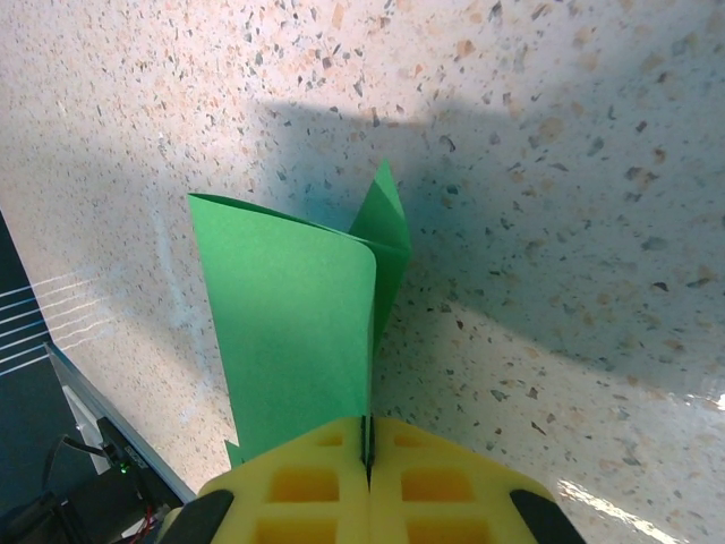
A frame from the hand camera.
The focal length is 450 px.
Judging by depth only, is the spot at pixel (x=426, y=495) nearer to the viewer than the spot at pixel (x=261, y=222)?
1) Yes
2) No
1
Judging by depth only, is the spot at pixel (x=427, y=384) nearer to the viewer than the spot at pixel (x=112, y=323)?
1) No
2) Yes
2
Judging by depth only, is the spot at pixel (x=476, y=67) nearer to the viewer than the spot at pixel (x=392, y=173)?
1) Yes
2) No
1
